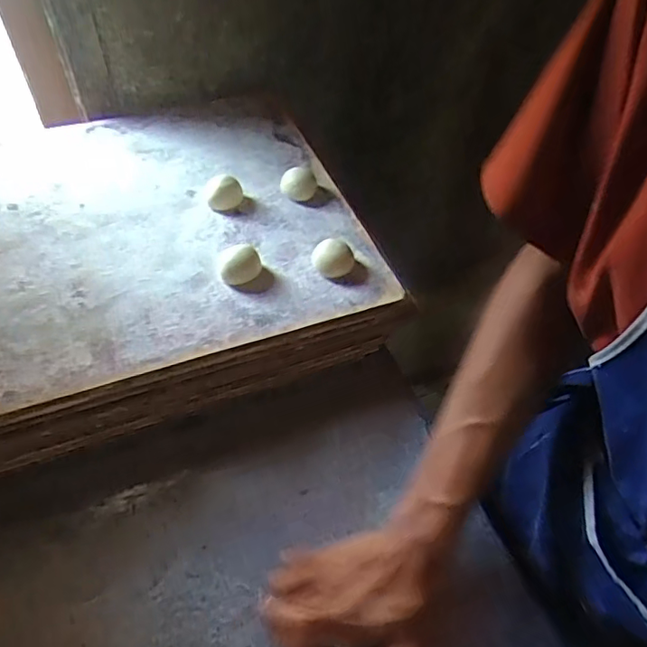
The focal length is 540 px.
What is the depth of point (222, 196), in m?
0.597
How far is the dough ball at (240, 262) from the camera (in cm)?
53.7
